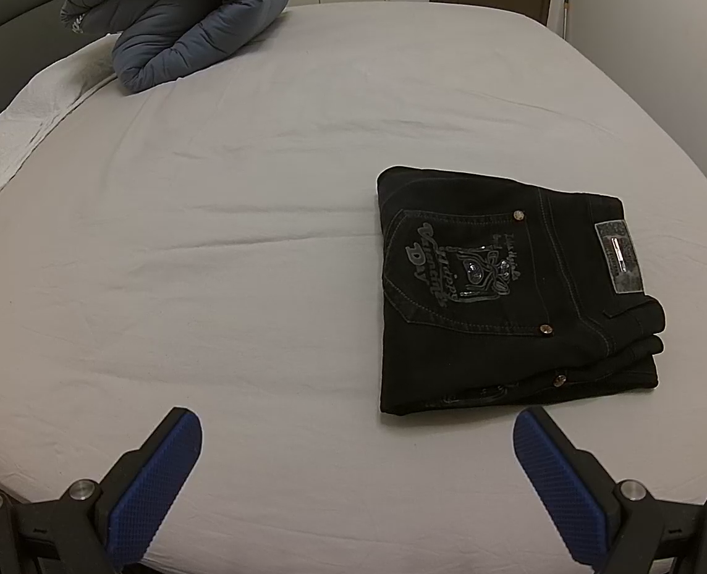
pixel [343, 338] depth from viewpoint (m)	0.278
sensor-to-grey bed sheet seen at [232, 240] distance (m)	0.350
pixel [617, 474] observed depth (m)	0.194
rolled blue duvet position in the image	[183, 18]
